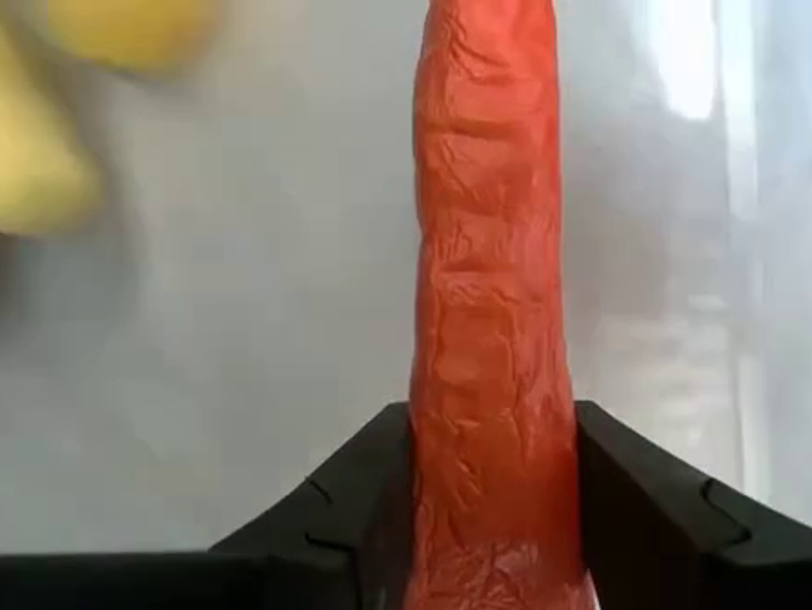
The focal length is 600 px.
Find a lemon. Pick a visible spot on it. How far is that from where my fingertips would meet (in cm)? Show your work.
Where the fingertips would meet: pixel (491, 436), depth ≈ 10.9 cm
Lemon: pixel (141, 35), depth ≈ 18.8 cm
Ahead = object depth - fingertip depth = 18.8 - 10.9 = 7.9 cm
Right of the fingertips ≈ -10.4 cm
Down from the fingertips ≈ -11.4 cm
Straight-line distance = √(ahead² + right² + down²) = √(7.9² + (-10.4)² + (-11.4)²) = 17.3 cm
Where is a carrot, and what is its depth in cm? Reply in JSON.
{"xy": [501, 592], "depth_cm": 8.7}
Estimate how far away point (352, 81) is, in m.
0.188
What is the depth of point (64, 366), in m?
0.241
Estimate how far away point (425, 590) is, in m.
0.088
